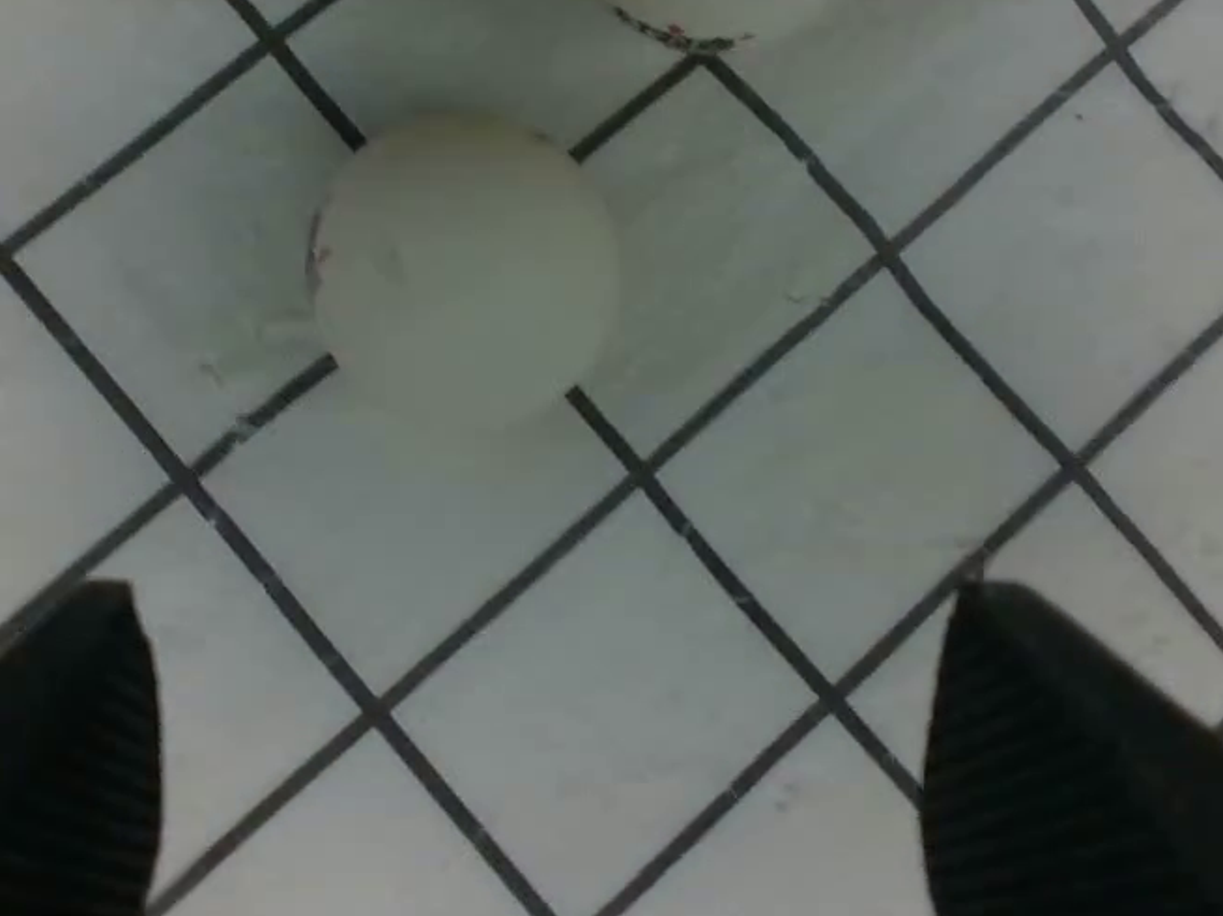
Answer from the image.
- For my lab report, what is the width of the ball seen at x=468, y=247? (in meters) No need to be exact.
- 0.04 m, roughly.
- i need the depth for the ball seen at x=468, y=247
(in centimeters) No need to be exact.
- I'd estimate 20 cm.
